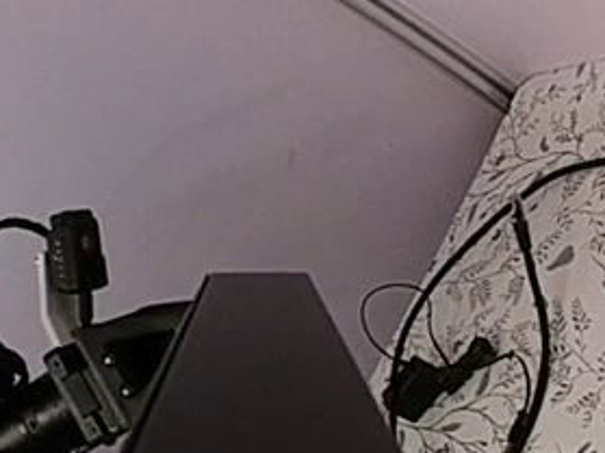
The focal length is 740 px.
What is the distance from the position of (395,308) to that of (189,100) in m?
0.327

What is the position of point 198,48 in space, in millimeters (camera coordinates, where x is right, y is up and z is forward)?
(-108, 188, 760)

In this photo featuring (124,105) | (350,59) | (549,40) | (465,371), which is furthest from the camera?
(350,59)

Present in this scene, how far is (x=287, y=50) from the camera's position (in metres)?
0.786

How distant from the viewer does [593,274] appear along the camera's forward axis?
526 mm

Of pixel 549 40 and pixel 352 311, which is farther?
pixel 352 311

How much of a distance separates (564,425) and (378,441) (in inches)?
17.47

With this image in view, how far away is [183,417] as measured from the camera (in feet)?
0.262

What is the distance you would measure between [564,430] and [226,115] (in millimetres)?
473

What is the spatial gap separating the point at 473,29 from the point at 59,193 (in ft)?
1.541

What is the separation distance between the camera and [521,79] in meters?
0.813

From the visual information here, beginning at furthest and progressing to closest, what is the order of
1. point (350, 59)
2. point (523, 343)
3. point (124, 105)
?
point (350, 59) → point (124, 105) → point (523, 343)

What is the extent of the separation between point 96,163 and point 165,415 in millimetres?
691

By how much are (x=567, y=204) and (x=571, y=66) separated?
18.8 centimetres

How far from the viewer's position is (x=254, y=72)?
2.553ft

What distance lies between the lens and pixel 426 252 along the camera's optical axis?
0.845 m

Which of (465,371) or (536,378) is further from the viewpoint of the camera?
(465,371)

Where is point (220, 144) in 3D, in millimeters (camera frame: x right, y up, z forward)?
(-86, 87, 773)

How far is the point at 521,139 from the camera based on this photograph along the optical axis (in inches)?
28.90

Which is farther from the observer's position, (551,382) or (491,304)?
(491,304)

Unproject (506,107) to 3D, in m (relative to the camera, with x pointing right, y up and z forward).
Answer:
(0.240, 0.141, 0.845)

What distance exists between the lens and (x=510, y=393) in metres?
0.543

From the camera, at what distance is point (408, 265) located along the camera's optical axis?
33.08 inches
